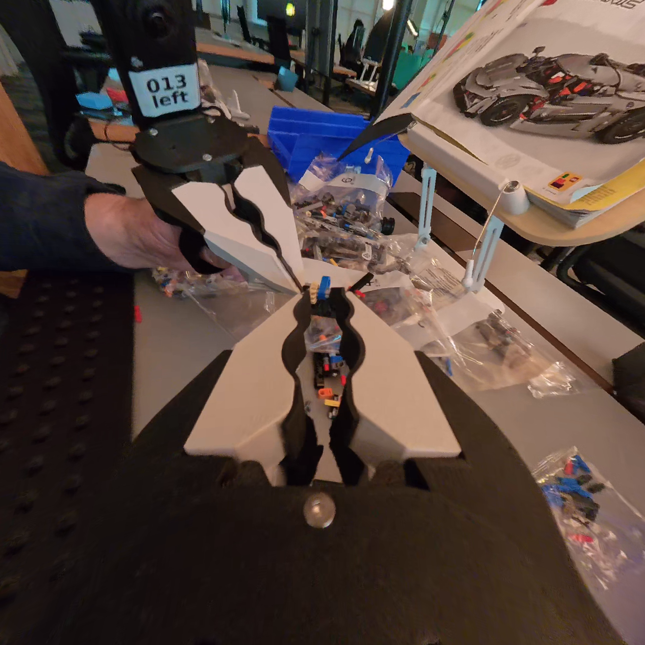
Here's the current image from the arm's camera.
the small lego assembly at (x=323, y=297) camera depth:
15.1 cm
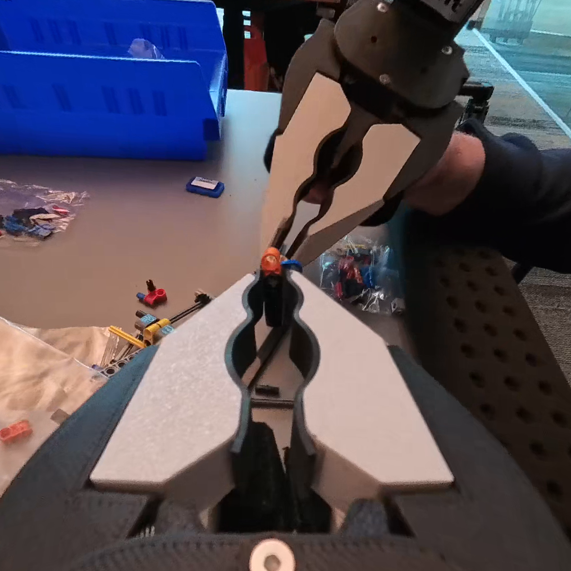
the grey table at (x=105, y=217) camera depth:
34.6 cm
